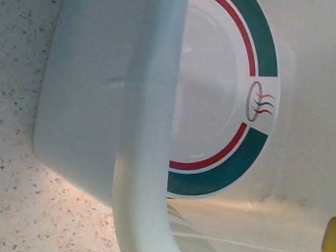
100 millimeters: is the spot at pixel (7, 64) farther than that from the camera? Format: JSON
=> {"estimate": true}
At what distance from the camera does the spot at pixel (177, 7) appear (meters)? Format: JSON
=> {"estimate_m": 0.115}
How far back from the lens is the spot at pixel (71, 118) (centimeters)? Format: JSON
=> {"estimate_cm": 20.0}
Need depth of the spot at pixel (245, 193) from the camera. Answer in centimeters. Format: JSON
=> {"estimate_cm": 40.2}
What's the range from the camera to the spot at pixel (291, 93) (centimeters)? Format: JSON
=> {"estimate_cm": 43.7}
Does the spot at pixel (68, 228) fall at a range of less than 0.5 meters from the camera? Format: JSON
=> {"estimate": true}
